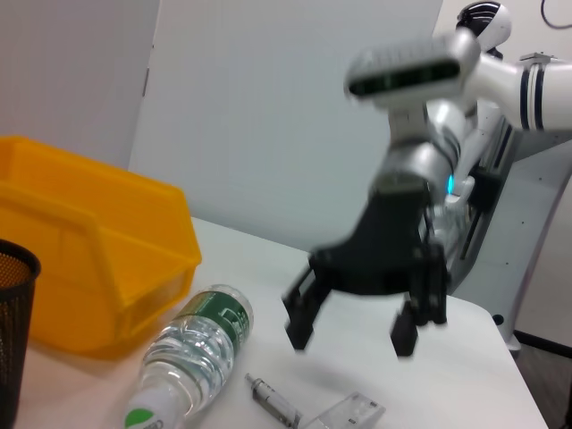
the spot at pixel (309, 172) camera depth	0.85 meters
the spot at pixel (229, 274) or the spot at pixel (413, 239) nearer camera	the spot at pixel (413, 239)
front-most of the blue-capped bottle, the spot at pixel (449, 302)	not visible
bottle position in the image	(192, 353)
